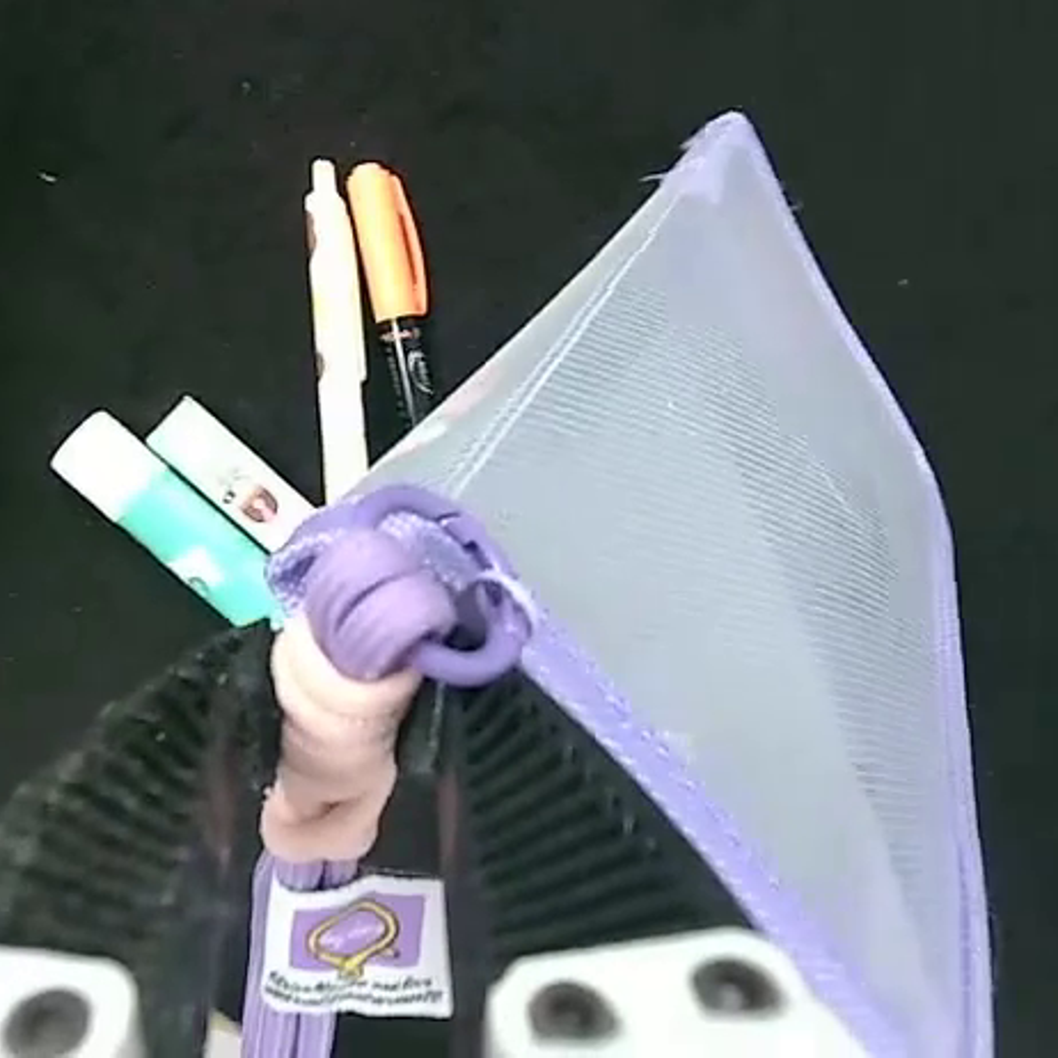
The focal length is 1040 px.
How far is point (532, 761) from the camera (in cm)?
10.4
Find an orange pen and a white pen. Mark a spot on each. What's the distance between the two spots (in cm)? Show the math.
Orange pen: at (390, 246), depth ≈ 28.3 cm
White pen: at (328, 220), depth ≈ 28.1 cm
Offset across the image ≈ 1.8 cm
Depth offset = 28.3 - 28.1 = 0.2 cm
Straight-line distance = √(offset across the image² + depth offset²) = √(1.8² + 0.2²) = 1.8 cm
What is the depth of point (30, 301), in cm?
27.5
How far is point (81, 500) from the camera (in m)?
0.277
